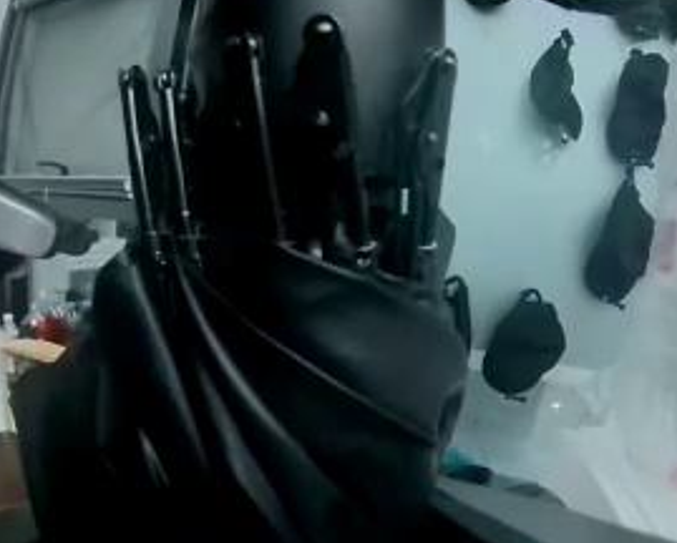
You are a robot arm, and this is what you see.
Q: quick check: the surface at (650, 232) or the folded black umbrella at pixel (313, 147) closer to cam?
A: folded black umbrella at pixel (313, 147)
